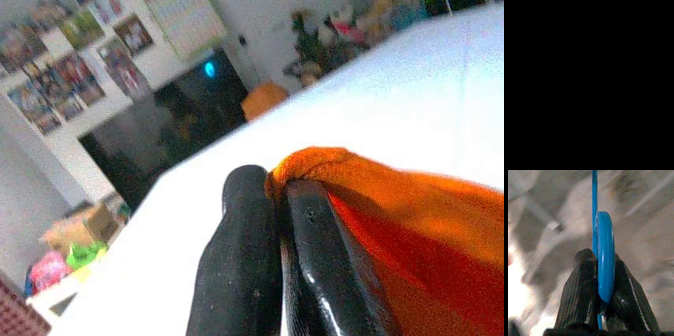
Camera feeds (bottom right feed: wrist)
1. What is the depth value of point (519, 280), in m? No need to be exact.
0.65 m
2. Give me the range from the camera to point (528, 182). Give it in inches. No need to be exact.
31 in
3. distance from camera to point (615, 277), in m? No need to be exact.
0.07 m
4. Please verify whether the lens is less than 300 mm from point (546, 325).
No
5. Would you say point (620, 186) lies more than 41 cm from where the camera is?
Yes
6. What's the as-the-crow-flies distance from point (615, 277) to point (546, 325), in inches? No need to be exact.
26 in
